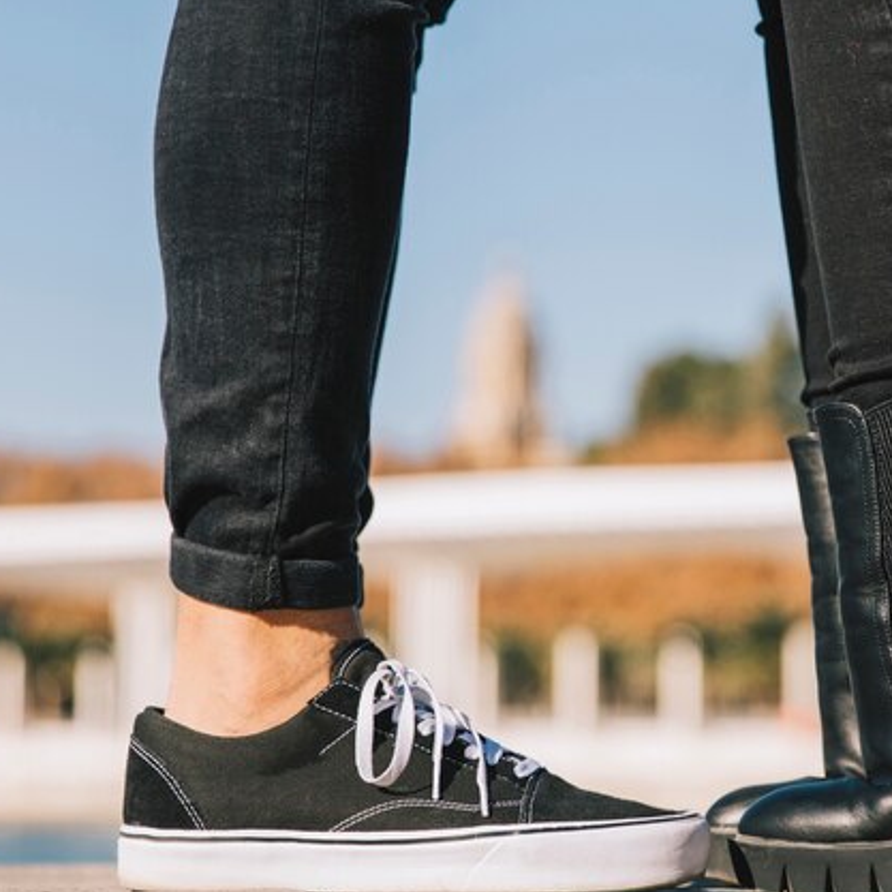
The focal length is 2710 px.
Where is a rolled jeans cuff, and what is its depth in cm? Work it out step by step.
Location: (264, 578)
Edges: (170, 570), (362, 589)
Span in the image = sqrt((362 - 170)**2 + (589 - 570)**2) = 193 px
True span ~ 9.6 cm
Distance from the camera = focal length * true span / span in the image = 2710 * 9.6 / 193 = 134.8 cm
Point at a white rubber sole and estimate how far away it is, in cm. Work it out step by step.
Location: (424, 858)
Edges: (120, 863), (706, 854)
Span in the image = sqrt((706 - 120)**2 + (863 - 854)**2) = 586 px
True span ~ 29.3 cm
Distance from the camera = focal length * true span / span in the image = 2710 * 29.3 / 586 = 135.5 cm
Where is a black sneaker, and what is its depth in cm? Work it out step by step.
Location: (379, 803)
Edges: (127, 786), (704, 833)
Span in the image = sqrt((704 - 127)**2 + (833 - 786)**2) = 579 px
True span ~ 29.2 cm
Distance from the camera = focal length * true span / span in the image = 2710 * 29.2 / 579 = 136.7 cm
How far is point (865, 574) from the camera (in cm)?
140.9
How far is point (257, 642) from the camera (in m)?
1.355
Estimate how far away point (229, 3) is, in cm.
134.4
